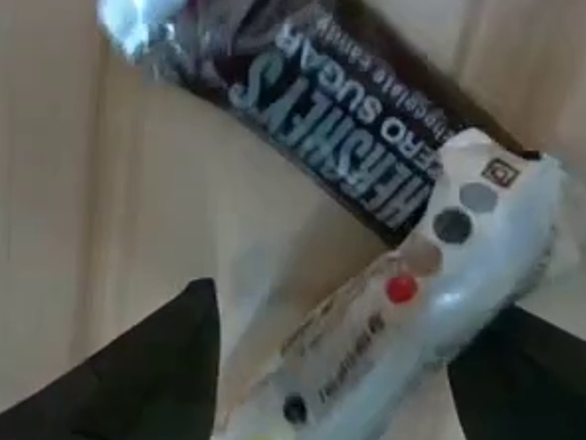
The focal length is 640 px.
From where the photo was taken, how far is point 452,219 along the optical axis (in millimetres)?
88

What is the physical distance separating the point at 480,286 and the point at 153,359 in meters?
0.044

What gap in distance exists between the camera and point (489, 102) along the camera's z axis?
108 mm

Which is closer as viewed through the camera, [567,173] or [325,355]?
[325,355]

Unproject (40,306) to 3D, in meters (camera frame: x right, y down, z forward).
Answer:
(-0.046, 0.016, 0.116)

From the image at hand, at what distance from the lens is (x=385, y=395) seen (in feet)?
0.298

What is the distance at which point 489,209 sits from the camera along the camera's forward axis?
0.284 ft

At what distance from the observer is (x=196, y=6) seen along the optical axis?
0.272 ft

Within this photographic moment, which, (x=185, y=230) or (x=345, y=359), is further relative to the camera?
(x=185, y=230)

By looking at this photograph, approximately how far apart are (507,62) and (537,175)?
27mm

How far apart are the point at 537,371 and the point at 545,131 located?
0.050 meters

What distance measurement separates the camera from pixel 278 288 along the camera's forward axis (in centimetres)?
11.7

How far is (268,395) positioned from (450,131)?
4.7 cm

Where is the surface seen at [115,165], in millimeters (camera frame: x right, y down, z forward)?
(-30, -9, 107)

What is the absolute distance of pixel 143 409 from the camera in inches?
2.56

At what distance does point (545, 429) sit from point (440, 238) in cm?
2.7

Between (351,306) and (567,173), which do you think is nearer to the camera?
(351,306)

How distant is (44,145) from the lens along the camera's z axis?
0.344 feet

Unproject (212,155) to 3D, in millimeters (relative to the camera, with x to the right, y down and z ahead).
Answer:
(-14, -11, 108)

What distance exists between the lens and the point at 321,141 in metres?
0.090
